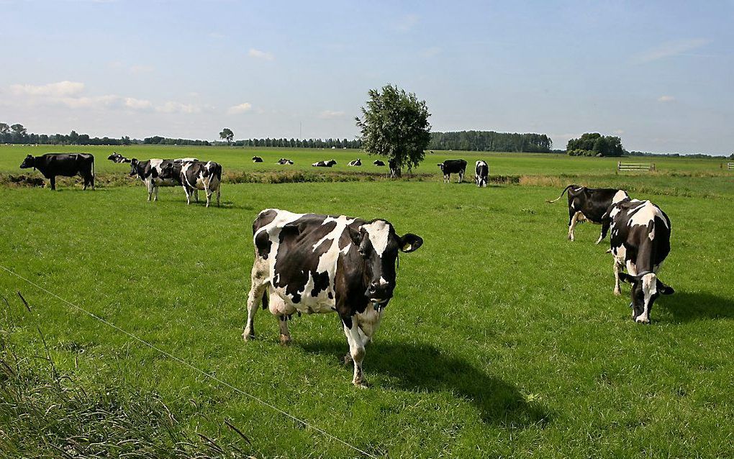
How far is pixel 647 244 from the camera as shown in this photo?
10.6 metres

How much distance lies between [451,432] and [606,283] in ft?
27.6

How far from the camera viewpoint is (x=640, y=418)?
20.1 feet

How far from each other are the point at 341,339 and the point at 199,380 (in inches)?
99.9

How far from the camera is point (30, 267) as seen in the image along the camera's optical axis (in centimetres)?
1146

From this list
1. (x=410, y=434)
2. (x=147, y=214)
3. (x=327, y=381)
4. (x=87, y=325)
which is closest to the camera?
(x=410, y=434)

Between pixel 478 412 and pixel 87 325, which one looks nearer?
pixel 478 412

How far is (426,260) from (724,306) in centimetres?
701

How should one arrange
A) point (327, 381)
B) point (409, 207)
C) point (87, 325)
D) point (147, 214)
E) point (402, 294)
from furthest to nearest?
1. point (409, 207)
2. point (147, 214)
3. point (402, 294)
4. point (87, 325)
5. point (327, 381)

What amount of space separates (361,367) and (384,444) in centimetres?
154

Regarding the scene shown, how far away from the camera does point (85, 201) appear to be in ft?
75.9

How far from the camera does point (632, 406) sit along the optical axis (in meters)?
6.36

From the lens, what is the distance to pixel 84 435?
13.2 ft

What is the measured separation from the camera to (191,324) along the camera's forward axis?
8.67m

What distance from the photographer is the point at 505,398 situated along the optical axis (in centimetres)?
646

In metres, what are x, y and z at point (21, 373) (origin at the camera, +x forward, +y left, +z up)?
(5.32, 3.73, -1.55)

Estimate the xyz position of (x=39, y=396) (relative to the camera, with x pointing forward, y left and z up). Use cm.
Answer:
(485, 323, -164)

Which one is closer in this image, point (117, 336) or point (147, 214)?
point (117, 336)

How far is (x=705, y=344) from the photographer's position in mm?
8469

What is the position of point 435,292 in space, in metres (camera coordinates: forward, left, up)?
(11.14, -1.54, -1.43)

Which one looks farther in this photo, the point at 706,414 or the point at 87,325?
the point at 87,325

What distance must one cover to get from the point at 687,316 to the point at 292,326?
25.8 ft

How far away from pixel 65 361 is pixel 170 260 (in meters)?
6.64
